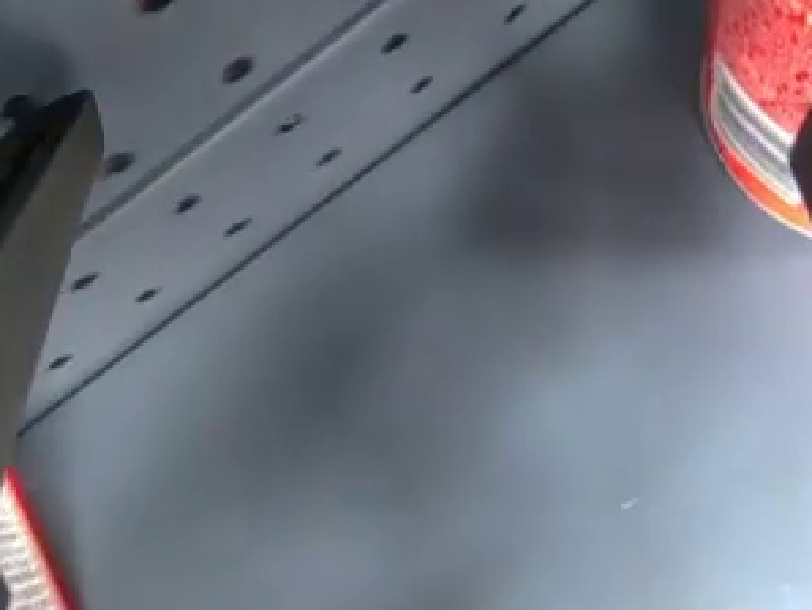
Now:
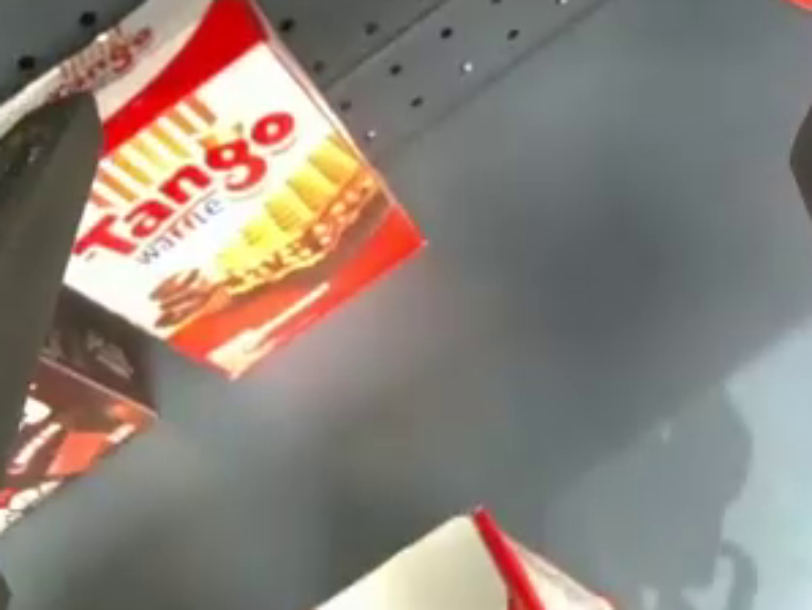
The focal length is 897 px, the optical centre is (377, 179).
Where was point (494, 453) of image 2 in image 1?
out of view
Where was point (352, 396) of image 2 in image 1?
out of view
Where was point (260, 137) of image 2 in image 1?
out of view
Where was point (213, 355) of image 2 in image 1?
out of view
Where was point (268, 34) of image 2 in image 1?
out of view
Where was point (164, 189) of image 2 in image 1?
out of view
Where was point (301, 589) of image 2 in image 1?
out of view
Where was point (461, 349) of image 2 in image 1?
out of view
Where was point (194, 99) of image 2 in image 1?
out of view
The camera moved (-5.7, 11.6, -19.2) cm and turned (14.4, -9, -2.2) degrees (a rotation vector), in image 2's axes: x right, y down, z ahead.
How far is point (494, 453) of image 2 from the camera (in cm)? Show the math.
Same point in image 1: out of view, so can't triangulate
Depth ~ 30.7 cm
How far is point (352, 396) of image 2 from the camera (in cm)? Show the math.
Same point in image 1: out of view, so can't triangulate
Depth ~ 33.7 cm
